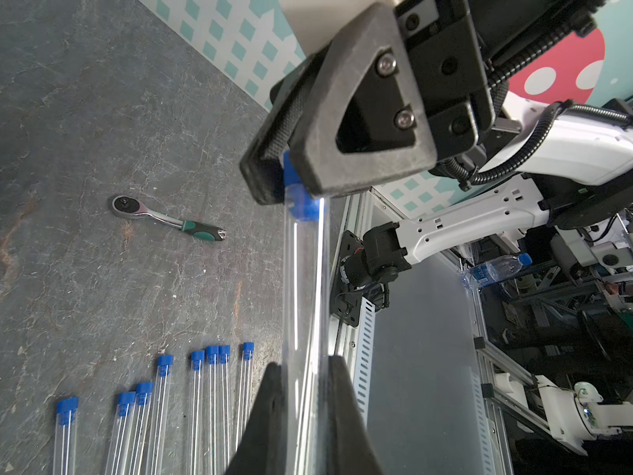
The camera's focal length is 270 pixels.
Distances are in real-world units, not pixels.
1. For the log: distance between the point at (581, 139) and the point at (434, 405)? Tell me briefly.
Approximately 20.0 inches.
2. What is the distance between the camera and the point at (581, 139)? Tell me briefly.
Estimated at 11.0 inches.
3. Distance from camera to the point at (367, 323): does it exceed 10 inches?
Yes.
